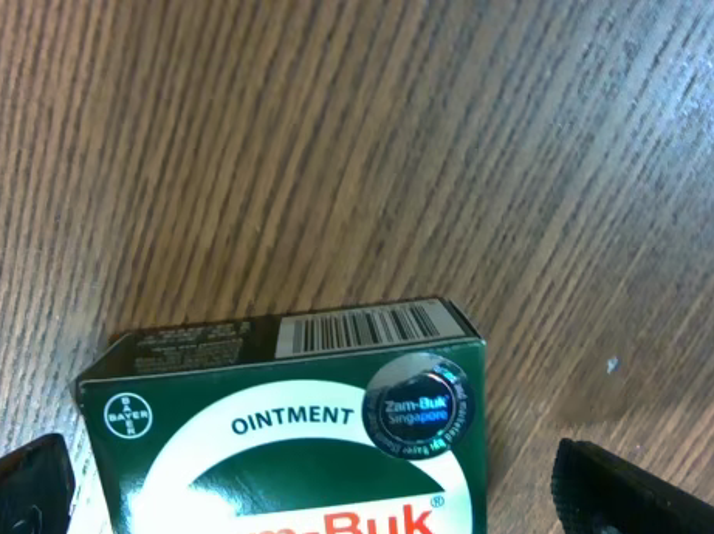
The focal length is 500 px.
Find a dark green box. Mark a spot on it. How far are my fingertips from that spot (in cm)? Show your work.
Where the fingertips would meet: at (324, 461), depth ≈ 9.5 cm
Dark green box: at (287, 427), depth ≈ 8.0 cm
Forward = object depth - fingertip depth = 8.0 - 9.5 = -1.5 cm
Right of the fingertips ≈ -0.6 cm
Down from the fingertips ≈ -1.1 cm
Total distance = √(forward² + right² + down²) = √((-1.5)² + (-0.6)² + (-1.1)²) = 2.0 cm
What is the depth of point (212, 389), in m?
0.079
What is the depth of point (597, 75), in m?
0.092
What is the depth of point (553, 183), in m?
0.097
